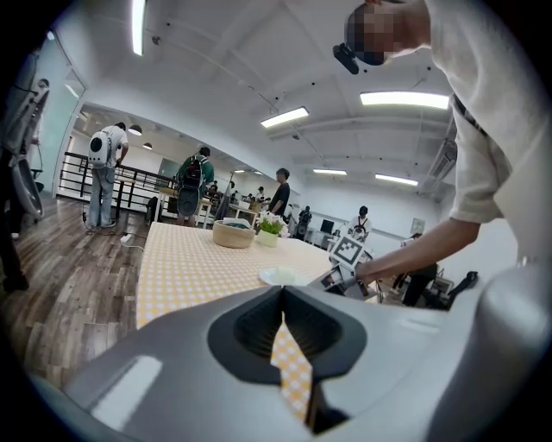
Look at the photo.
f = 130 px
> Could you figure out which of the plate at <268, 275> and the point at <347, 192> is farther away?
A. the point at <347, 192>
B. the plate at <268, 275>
A
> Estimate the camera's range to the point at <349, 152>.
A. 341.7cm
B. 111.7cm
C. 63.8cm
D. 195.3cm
A
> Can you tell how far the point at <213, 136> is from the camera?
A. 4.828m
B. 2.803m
B
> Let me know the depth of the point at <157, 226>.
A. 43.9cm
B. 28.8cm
A
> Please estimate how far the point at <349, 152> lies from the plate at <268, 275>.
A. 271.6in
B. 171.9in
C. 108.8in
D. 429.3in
B
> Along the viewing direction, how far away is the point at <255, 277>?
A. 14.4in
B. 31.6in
A
